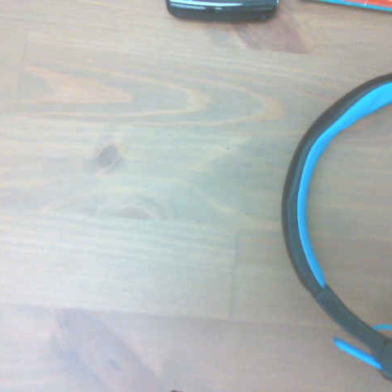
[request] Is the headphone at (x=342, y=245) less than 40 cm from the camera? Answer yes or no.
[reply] Yes.
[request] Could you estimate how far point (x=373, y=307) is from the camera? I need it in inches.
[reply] I'd say 9.6 in.
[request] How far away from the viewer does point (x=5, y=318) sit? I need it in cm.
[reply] Close to 24.7 cm.
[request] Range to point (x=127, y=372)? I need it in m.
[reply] 0.243 m from the camera.
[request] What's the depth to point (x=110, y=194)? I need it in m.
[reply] 0.251 m.
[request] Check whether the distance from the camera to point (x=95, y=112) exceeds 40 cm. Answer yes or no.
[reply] No.
